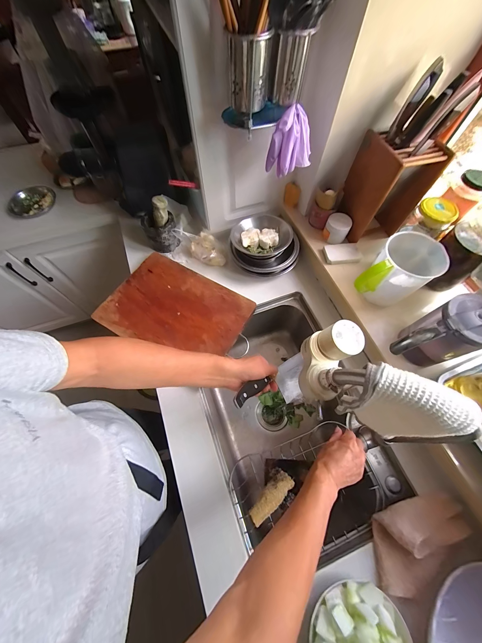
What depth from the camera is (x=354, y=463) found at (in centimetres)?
42.4

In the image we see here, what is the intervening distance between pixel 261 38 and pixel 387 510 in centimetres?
90.2

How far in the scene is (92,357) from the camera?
34.2 centimetres

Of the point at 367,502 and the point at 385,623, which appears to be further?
the point at 367,502

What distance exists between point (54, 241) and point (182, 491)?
957 millimetres

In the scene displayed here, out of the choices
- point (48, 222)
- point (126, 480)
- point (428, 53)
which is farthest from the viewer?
point (48, 222)

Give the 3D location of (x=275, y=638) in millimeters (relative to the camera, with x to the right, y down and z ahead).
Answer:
(34, 309, 228)

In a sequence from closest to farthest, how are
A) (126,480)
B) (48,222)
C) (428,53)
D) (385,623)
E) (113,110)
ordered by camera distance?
(126,480), (385,623), (428,53), (113,110), (48,222)

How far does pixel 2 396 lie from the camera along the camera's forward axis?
235mm

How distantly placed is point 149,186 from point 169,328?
0.56 m

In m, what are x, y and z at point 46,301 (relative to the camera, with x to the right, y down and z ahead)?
(-0.901, -0.090, 1.076)

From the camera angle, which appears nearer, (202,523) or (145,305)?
(202,523)

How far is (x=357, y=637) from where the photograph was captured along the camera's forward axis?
387mm

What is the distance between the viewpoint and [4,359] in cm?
23.7

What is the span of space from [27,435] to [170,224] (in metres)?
0.62

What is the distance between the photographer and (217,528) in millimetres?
487

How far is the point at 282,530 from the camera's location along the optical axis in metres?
0.32

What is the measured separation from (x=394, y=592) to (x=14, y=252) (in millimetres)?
1412

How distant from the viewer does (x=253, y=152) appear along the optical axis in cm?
60.5

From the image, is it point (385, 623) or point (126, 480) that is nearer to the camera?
point (126, 480)

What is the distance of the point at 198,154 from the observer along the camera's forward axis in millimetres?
592

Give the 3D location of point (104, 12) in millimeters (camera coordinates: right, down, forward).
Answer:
(-767, -1732, 1305)

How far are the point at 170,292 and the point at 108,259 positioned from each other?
23.55 inches
